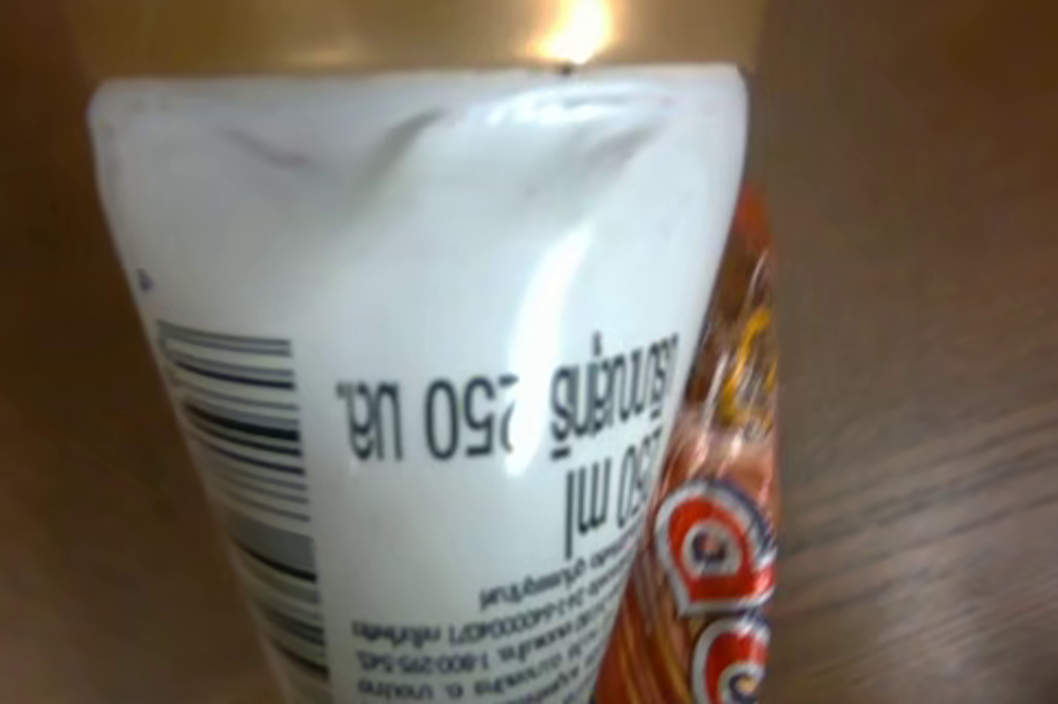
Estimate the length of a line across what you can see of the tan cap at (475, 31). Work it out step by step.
Actual span ≈ 17.0 cm
Edges: (75, 31), (757, 31)
Span in pixels = 757 - 75 = 682 px
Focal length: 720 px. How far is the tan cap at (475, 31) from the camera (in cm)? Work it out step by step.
Depth = focal length * actual span / span in pixels = 720 * 17.0 / 682 = 17.9 cm
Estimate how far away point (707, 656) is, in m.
0.167
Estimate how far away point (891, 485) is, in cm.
19.3
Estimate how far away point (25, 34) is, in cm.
16.7
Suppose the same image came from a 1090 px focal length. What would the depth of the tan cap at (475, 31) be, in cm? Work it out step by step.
Depth = focal length * actual span / span in pixels = 1090 * 17.0 / 682 = 27.2 cm
